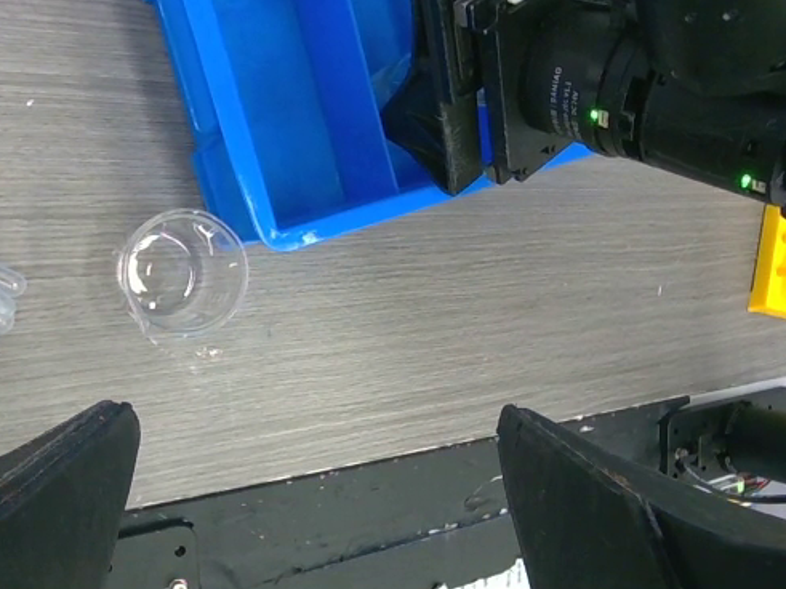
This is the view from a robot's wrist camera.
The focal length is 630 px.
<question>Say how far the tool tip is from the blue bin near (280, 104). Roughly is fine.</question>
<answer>Approx. 26 centimeters</answer>
